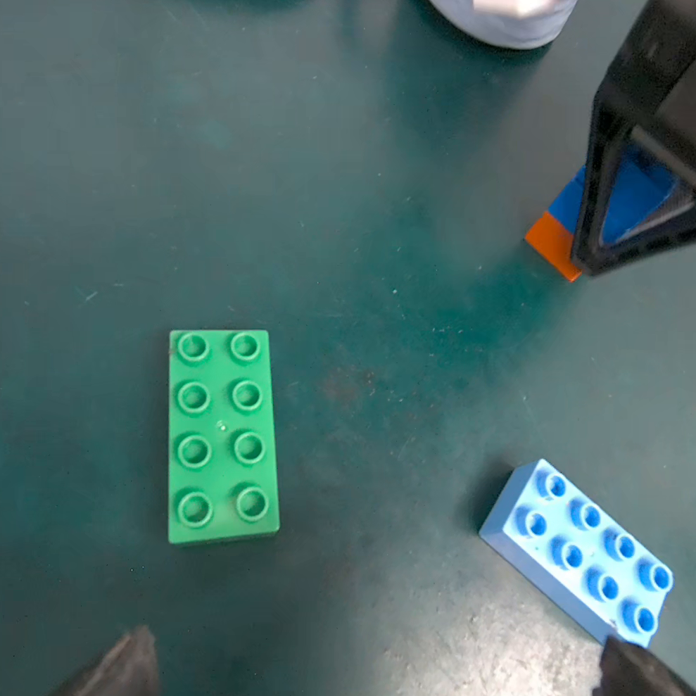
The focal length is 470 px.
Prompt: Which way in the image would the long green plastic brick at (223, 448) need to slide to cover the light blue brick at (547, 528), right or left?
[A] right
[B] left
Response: [A]

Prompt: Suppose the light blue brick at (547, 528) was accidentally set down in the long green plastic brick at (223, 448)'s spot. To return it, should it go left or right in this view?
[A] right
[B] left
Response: [A]

